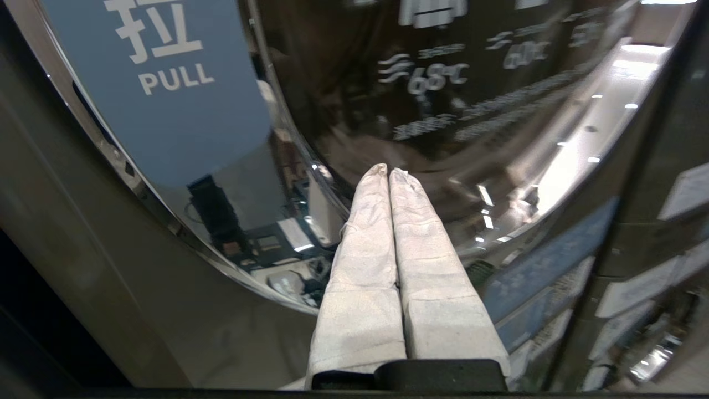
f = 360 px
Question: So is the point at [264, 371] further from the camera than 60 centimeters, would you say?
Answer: no

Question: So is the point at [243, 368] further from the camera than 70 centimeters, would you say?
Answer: no

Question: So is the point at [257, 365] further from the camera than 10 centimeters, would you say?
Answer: yes

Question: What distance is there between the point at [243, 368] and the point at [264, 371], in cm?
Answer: 2.2

